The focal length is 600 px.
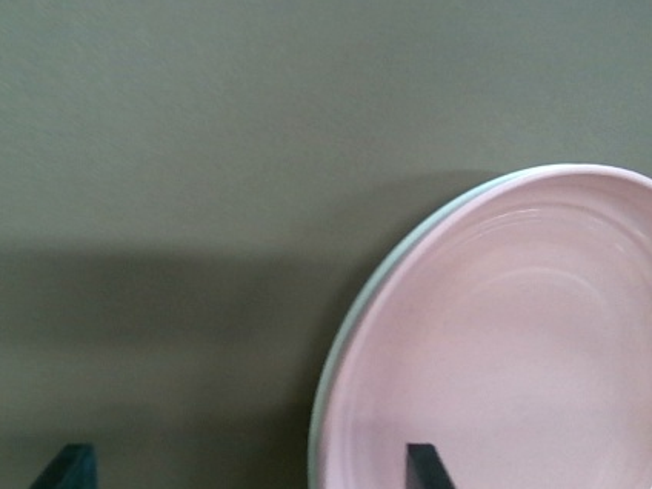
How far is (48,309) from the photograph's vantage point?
18.8cm

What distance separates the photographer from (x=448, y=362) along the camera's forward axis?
231 mm

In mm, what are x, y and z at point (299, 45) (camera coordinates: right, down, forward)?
(-10, -69, 206)

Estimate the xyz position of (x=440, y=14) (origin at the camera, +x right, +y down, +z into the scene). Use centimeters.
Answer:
(4.2, -8.6, 22.3)

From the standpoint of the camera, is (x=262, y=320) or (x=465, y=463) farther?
(x=465, y=463)

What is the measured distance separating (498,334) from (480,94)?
0.306 feet

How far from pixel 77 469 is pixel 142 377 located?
0.213ft

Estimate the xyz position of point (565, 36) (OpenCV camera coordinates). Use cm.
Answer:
(9.6, -8.4, 24.3)

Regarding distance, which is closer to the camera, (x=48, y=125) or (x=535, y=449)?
(x=48, y=125)

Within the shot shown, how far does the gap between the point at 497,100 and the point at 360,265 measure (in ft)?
0.277

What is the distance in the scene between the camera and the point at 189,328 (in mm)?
205

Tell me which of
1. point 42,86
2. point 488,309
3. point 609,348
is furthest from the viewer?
point 609,348

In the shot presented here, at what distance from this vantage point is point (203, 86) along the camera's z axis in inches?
7.73

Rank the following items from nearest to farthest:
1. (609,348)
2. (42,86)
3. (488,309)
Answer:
(42,86)
(488,309)
(609,348)

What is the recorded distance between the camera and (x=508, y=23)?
0.233m

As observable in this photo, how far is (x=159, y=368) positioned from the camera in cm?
20.3

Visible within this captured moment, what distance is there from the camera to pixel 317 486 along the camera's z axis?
0.205 meters

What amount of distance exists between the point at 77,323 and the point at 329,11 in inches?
5.40

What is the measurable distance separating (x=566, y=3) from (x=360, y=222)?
122 mm

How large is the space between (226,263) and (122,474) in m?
0.082

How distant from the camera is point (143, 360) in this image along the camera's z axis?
20.1 centimetres

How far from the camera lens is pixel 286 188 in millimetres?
211

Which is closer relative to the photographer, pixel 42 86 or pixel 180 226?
pixel 42 86
